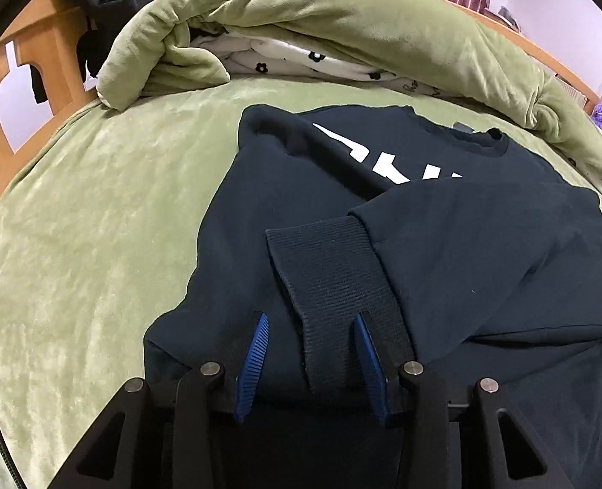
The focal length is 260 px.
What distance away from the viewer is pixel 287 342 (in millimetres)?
111

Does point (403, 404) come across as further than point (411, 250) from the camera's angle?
No

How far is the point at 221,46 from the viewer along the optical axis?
0.387 meters

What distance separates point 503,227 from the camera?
137mm

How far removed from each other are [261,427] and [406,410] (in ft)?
0.228

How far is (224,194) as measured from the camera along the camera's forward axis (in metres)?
0.164

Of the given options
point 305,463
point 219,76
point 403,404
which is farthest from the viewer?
point 219,76

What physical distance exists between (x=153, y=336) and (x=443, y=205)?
17.7 centimetres

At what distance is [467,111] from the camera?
13.69 inches

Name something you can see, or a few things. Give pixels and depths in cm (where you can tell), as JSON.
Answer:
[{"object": "green bed cover", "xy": [81, 212]}, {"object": "dark navy sweatshirt", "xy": [486, 255], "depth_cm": 12.8}, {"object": "ribbed cuff", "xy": [341, 280], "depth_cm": 12.3}]

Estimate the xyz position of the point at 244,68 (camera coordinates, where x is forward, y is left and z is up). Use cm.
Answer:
(43.0, 11.4, 34.9)

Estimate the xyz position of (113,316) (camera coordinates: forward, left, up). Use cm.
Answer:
(13.7, 12.5, -4.6)

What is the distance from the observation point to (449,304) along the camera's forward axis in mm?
115

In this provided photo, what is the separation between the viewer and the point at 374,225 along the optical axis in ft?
0.455

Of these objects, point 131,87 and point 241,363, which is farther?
point 131,87

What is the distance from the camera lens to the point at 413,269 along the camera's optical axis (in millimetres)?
124

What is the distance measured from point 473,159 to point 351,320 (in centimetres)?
25.5

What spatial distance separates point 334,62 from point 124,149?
0.339m
